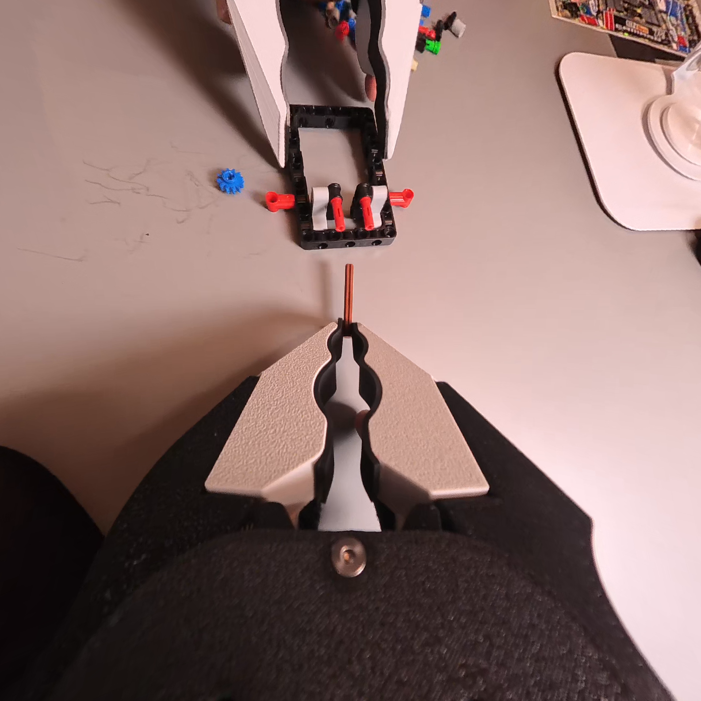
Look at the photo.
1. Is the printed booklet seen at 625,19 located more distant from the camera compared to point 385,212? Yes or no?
Yes.
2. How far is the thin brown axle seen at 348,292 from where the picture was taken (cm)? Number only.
15.4
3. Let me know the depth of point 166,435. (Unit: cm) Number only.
13.6
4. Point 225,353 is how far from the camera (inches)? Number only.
5.9
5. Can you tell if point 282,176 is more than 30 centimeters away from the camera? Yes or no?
No.
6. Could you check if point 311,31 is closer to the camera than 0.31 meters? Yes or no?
Yes.
